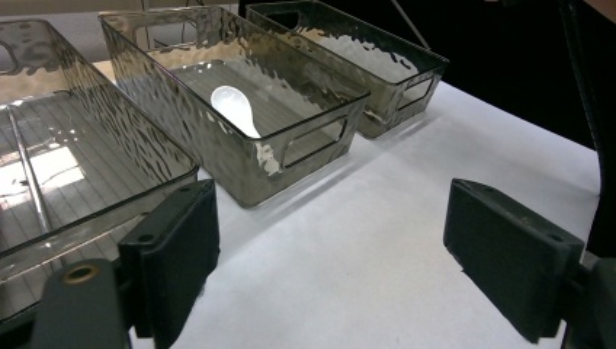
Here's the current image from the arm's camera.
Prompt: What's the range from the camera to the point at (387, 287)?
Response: about 24.1 cm

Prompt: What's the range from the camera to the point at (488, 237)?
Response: about 7.9 cm

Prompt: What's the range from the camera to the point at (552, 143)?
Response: about 47.9 cm

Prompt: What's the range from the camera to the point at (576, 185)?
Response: about 40.0 cm

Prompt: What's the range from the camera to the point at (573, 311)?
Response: about 6.1 cm

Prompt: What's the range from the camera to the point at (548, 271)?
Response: about 6.3 cm

